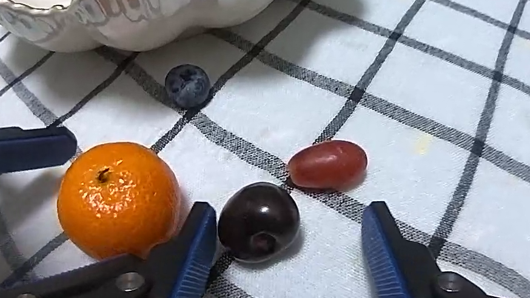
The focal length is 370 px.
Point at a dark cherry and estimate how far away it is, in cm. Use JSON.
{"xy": [260, 221], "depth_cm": 11.4}
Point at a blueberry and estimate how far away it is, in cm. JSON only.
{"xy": [187, 85], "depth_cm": 16.7}
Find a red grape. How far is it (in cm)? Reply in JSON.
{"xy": [328, 164], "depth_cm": 13.7}
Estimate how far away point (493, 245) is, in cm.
12.0
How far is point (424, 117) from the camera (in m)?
0.165
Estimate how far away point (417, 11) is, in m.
0.219
